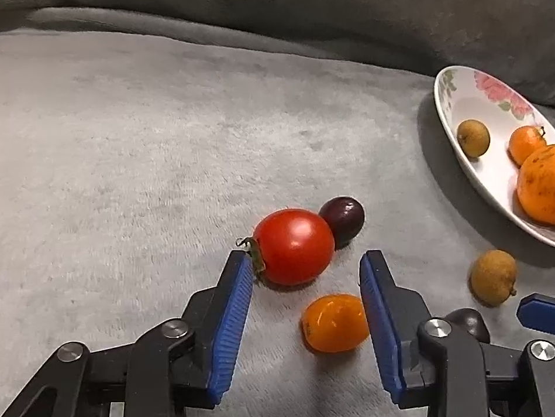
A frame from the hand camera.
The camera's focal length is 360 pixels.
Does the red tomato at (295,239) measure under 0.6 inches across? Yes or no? No
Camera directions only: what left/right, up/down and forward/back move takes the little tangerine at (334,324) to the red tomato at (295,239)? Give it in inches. 0.6 inches to the left, 1.2 inches up, 0.4 inches forward
